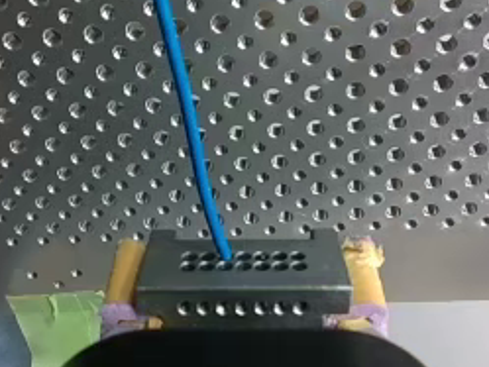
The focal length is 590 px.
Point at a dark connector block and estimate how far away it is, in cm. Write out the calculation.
Position in the image: (242, 287)
Edge pixels: (138, 278), (348, 278)
Size in pixels = 348 - 138 = 210 px
True size ≈ 3.6 cm
Distance = focal length * true size / size in pixels = 590 * 3.6 / 210 = 10.1 cm
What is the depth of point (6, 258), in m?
0.368
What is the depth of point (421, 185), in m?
0.318
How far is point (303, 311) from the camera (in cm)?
10.1
